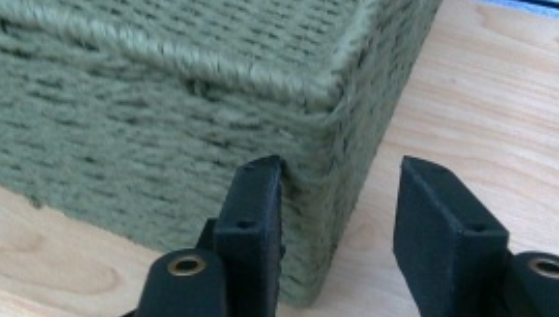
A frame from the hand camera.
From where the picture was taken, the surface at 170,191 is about 149 mm away.
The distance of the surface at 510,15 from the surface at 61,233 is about 285 mm.
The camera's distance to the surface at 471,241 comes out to 72 mm.
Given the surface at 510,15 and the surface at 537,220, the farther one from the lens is the surface at 510,15.
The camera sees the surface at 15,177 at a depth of 203 mm.
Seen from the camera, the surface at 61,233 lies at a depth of 203 mm.
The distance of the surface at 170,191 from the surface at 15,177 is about 97 mm.
